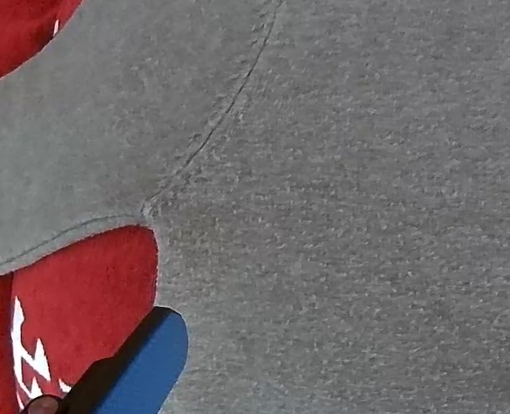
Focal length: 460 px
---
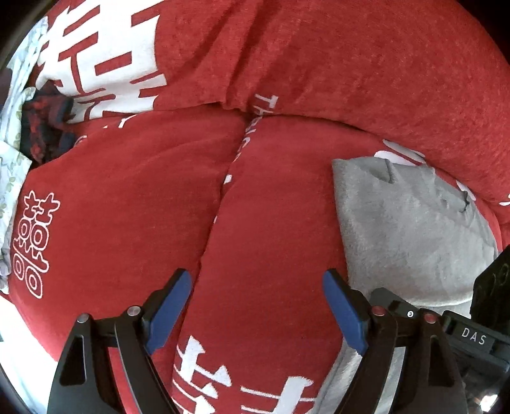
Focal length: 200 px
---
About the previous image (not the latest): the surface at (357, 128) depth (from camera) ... 17.2 cm.
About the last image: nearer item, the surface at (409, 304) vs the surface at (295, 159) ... The surface at (409, 304).
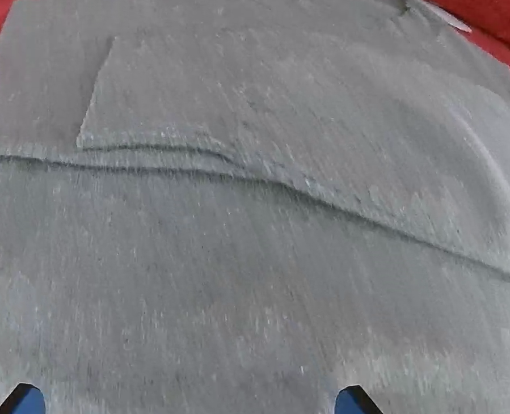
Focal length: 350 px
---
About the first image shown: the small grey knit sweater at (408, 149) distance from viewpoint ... 16.5 cm.
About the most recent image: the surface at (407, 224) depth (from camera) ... 15.9 cm.
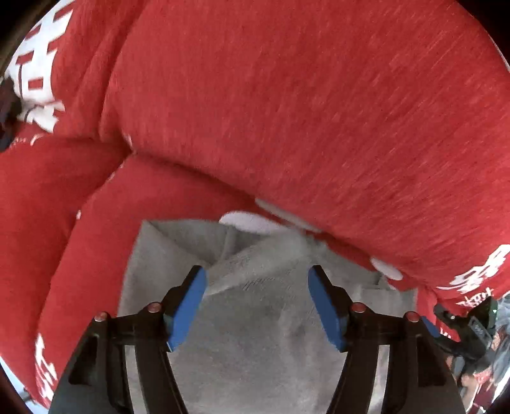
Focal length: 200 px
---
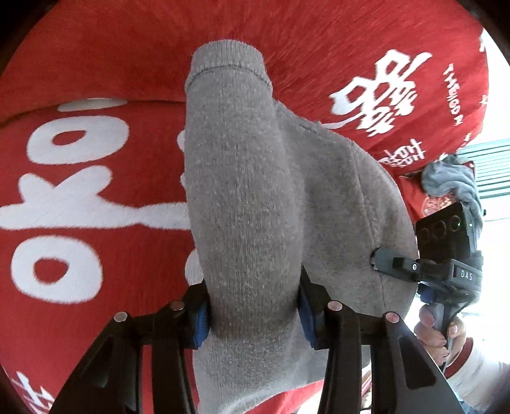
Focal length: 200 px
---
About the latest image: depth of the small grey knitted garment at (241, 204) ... 6.8 cm.
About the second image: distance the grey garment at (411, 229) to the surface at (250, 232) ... 19.3 cm.
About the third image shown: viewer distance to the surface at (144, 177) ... 16.6 cm.
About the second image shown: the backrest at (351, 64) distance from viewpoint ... 13.5 cm.
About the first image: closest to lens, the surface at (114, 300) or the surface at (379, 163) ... The surface at (379, 163).
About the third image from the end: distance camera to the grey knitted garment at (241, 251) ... 15.9 cm.
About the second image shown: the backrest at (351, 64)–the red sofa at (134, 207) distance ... 28.0 cm.
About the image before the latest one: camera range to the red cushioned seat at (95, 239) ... 15.3 cm.
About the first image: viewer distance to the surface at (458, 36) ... 16.2 cm.
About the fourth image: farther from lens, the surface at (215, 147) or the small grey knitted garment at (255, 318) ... The small grey knitted garment at (255, 318).
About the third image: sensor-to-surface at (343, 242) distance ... 16.7 cm.
